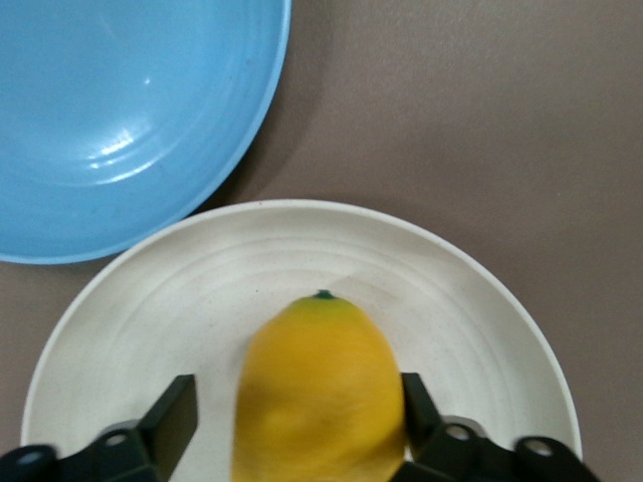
Give me the range from the camera to the lemon located at (319, 393).
Answer:
It's 12.3 cm away.
between the spot at (349, 57) and the spot at (131, 246) which is further from camera
Answer:
The more distant is the spot at (349, 57).
Which object lies further away from the lens, the spot at (163, 465) or the spot at (233, 349)?
Answer:
The spot at (233, 349).
Distance of the spot at (188, 355) from the lens?
Answer:
Somewhere near 16.8 cm.
From this vantage point, how far off is the spot at (272, 35)?
Answer:
Approximately 13.9 cm.
How far from the camera would you say the spot at (195, 418) is?
Answer:
Roughly 15.2 cm.
